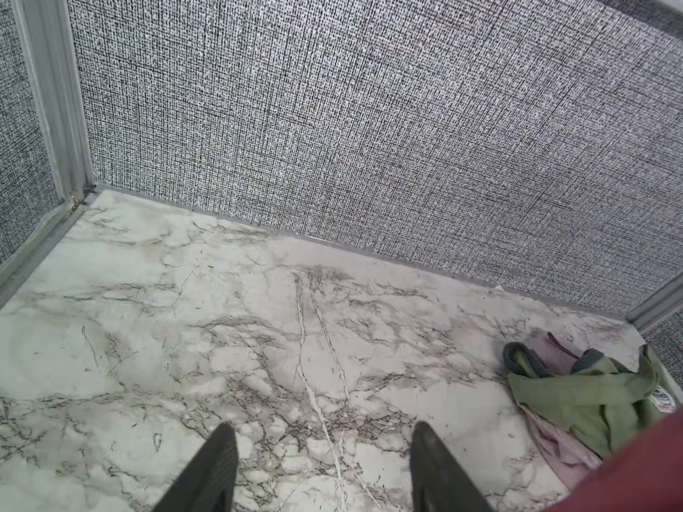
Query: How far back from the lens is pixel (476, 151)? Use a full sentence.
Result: Along the camera's viewing axis, pixel (476, 151) is 57.0 cm out.
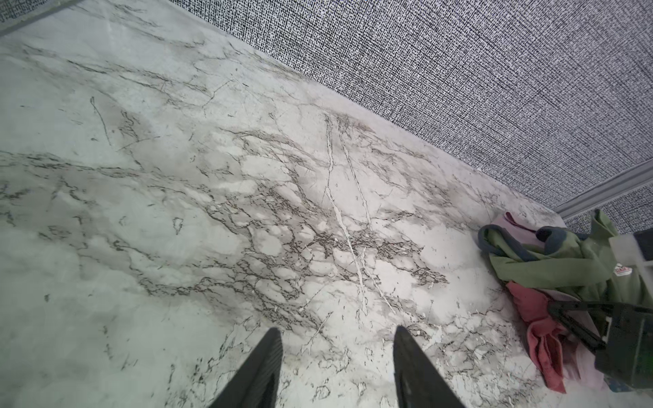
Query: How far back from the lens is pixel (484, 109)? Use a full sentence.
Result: Along the camera's viewing axis, pixel (484, 109) is 51.2 cm out.
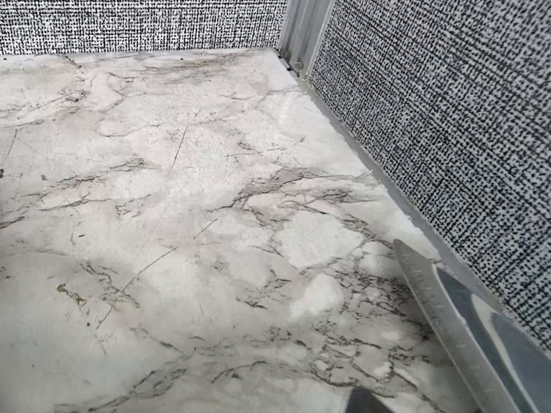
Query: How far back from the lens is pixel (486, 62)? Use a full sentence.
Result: Along the camera's viewing axis, pixel (486, 62) is 32.8 cm out.
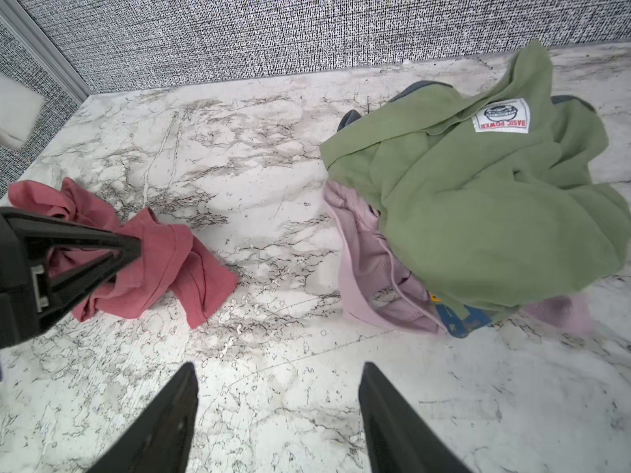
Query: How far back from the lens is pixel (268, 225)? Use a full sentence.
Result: Along the camera's viewing axis, pixel (268, 225) is 34.6 cm out.
